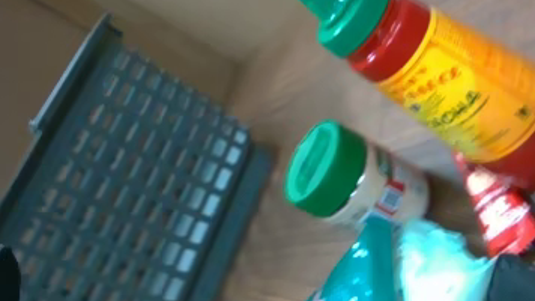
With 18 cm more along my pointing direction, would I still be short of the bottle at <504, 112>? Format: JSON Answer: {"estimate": false}
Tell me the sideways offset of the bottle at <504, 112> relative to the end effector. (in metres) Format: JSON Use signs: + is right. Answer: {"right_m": 0.11}
